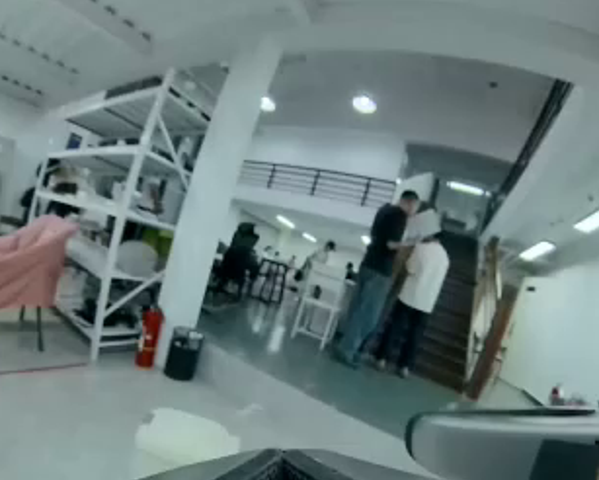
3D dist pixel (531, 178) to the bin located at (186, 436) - 4.02 meters
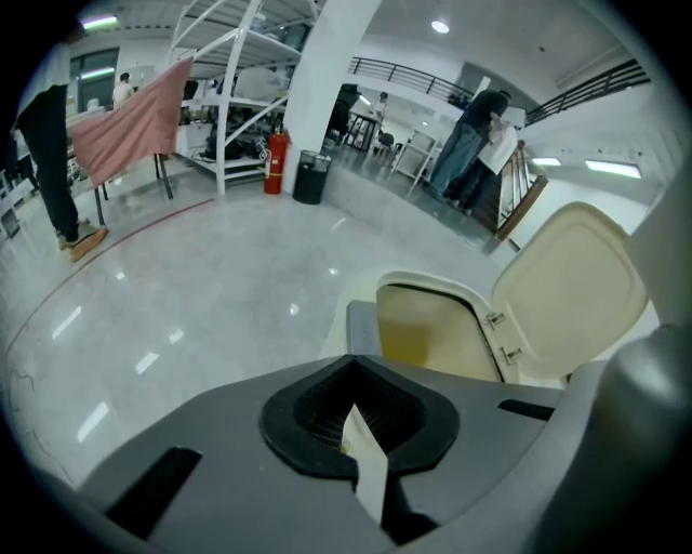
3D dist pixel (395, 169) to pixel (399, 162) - 0.27 meters
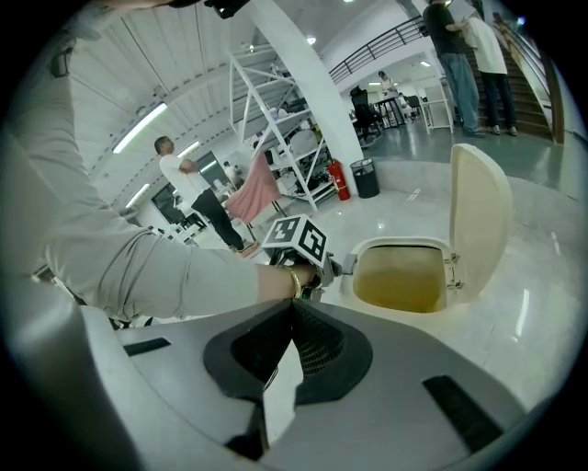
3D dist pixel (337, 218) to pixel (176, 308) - 1.25 meters
